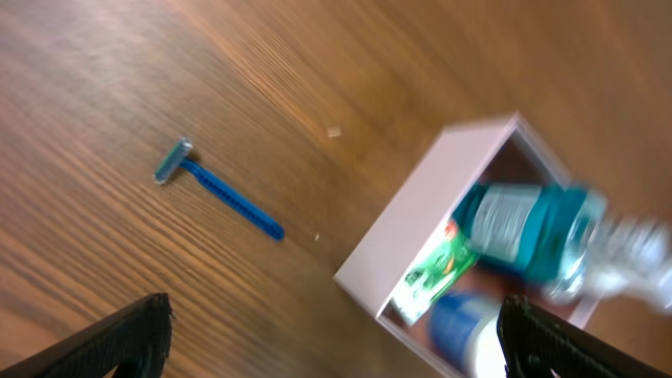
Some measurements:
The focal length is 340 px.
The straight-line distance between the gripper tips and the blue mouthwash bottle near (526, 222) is 23.4 centimetres.
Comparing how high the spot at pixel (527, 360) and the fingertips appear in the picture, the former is lower.
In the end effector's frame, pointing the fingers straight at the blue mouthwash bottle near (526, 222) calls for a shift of 15.3 centimetres right and 7.0 centimetres down.
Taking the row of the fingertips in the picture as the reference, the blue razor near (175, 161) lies above it.
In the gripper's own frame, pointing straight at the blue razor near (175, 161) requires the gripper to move down.
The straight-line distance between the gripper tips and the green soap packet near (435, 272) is 22.7 centimetres.
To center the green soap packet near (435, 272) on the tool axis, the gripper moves 8.8 centimetres right and 12.5 centimetres down.
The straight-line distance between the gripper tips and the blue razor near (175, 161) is 22.4 centimetres.
